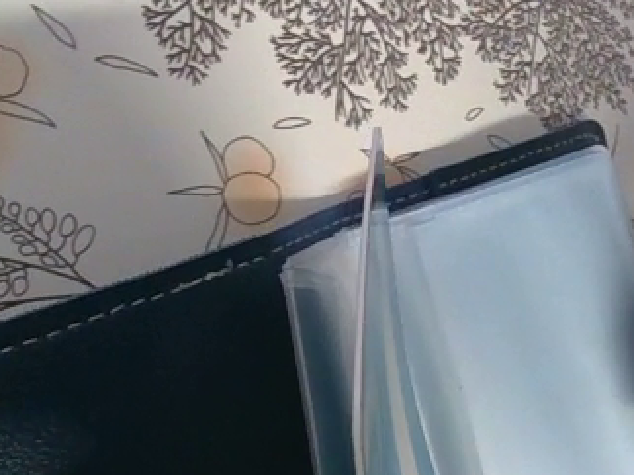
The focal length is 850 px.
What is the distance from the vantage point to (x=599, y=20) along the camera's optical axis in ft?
0.67

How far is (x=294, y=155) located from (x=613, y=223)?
7.3 cm

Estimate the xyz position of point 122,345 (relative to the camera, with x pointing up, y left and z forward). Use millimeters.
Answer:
(-16, 29, 127)

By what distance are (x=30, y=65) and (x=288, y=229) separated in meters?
0.05

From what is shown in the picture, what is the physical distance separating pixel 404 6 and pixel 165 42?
0.176 ft

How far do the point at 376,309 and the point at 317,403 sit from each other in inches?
0.73

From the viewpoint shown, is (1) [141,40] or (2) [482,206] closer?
(1) [141,40]

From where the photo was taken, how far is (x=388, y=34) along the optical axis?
0.542 ft

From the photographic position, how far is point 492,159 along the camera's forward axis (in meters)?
0.17

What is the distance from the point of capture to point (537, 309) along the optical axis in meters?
0.16

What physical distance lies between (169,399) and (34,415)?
2.0 centimetres

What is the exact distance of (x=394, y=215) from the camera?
0.15 meters

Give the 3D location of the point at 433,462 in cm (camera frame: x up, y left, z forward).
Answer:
(-3.8, -2.0, 14.4)

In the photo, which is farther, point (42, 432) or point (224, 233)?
point (224, 233)

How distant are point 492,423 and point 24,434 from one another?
79 millimetres

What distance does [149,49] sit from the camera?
0.14 meters

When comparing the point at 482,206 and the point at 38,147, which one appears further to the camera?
the point at 482,206

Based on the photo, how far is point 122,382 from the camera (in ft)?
0.41

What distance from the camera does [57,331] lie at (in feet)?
0.40

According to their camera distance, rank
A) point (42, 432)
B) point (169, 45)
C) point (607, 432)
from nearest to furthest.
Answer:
point (42, 432), point (169, 45), point (607, 432)

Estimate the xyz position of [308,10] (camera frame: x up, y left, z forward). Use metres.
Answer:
(0.041, 0.001, 0.155)

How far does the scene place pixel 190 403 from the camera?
0.430ft

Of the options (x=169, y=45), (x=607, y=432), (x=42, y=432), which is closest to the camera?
(x=42, y=432)
